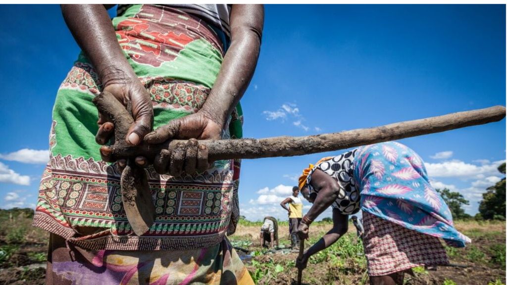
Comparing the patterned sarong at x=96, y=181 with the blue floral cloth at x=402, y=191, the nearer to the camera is the patterned sarong.
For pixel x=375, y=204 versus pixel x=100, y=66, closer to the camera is pixel x=100, y=66.
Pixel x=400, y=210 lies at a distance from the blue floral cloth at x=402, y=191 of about seventy-seven millimetres.
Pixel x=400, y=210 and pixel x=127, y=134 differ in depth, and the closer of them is pixel x=127, y=134.
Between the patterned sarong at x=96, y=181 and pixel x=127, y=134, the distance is one hundred thirty-nine millimetres.
